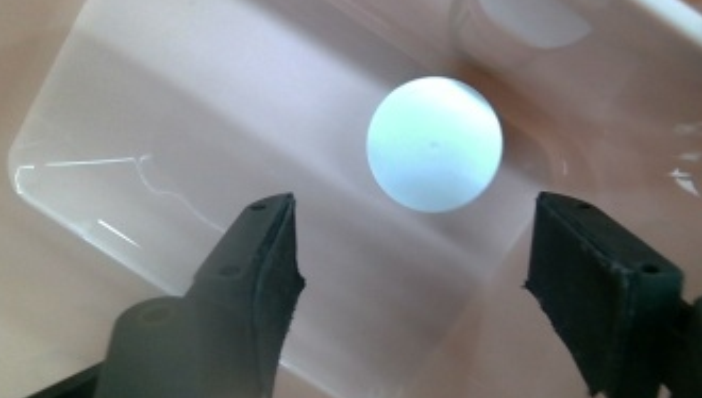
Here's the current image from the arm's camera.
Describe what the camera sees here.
Two dark gripper fingers reach in from the bottom of the picture over a translucent plastic container. A pale, round object with a bluish-white top is in the container, ahead of the gap between the fingers. The surroundings are a pinkish-tan colour, and shiny reflections show on the plastic.
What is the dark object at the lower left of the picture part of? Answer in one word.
Gripper
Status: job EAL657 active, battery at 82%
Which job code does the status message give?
The job code is EAL657.
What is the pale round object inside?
A translucent plastic container
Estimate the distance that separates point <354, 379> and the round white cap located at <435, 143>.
The distance is about 12.7 cm.
